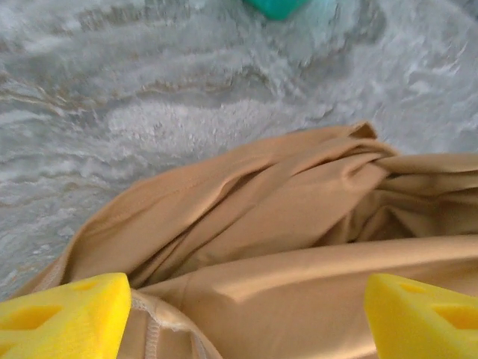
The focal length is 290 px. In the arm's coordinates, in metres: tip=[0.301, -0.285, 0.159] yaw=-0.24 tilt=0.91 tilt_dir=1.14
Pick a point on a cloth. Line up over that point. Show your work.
Cloth: at (248, 248)
Where the gripper would land: (211, 302)
Offset right in the image: about 0.020 m
Offset up in the image: about 0.029 m
Image right, in the arm's axes = (cos(yaw), sin(yaw)) = (cos(-0.24), sin(-0.24)) = (0.971, -0.238)
Image up, in the arm's axes = (-sin(yaw), cos(yaw)) = (0.238, 0.971)
Move = offset right * image right + offset up * image up = 0.020 * (0.971, -0.238) + 0.029 * (0.238, 0.971) = (0.026, 0.023) m
New position = tip + move = (0.301, -0.285) + (0.026, 0.023) = (0.327, -0.262) m
Distance to move = sqrt(0.026^2 + 0.023^2) = 0.035 m
Lined up to begin with (within 0.02 m)? 0.035 >= 0.02, so no
